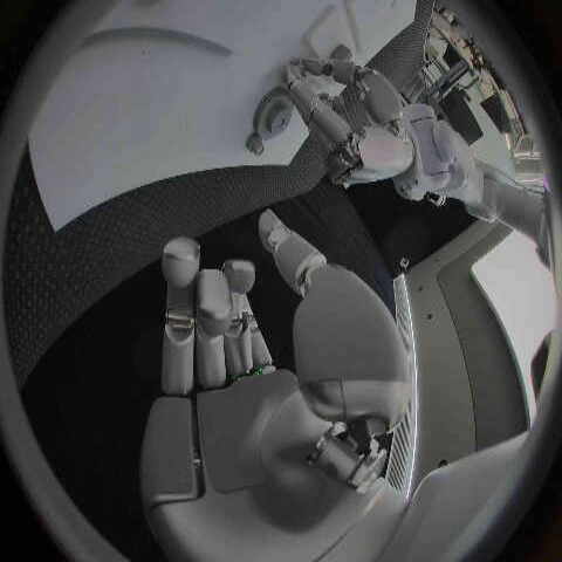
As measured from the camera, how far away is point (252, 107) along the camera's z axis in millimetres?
133

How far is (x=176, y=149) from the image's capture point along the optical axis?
0.359ft

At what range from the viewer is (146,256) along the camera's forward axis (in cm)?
19.1

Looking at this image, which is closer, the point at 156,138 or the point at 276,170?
the point at 156,138

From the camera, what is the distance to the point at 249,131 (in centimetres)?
16.5

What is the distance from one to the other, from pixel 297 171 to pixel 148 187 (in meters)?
0.394

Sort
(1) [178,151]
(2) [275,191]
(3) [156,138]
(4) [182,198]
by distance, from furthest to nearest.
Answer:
(2) [275,191] → (4) [182,198] → (1) [178,151] → (3) [156,138]

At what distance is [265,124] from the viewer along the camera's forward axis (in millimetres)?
157

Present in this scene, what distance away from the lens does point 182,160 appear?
126 mm

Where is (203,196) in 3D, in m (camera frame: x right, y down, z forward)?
(-0.111, -0.101, 0.205)

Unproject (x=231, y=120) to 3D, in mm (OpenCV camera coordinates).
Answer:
(-50, -139, 130)

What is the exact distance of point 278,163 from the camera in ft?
0.963

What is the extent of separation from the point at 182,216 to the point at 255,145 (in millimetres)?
133

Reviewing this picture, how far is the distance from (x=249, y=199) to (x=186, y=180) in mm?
196

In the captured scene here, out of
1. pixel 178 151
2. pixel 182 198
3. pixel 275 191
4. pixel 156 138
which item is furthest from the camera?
pixel 275 191

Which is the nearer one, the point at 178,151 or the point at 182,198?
the point at 178,151

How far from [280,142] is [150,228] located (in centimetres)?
23.2

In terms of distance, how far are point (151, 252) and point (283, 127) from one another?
24.2 centimetres

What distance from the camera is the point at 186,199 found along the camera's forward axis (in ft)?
0.598

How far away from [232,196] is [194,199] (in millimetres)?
88

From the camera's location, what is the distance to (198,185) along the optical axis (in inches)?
7.12

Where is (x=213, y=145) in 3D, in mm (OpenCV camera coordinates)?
(-72, -122, 143)
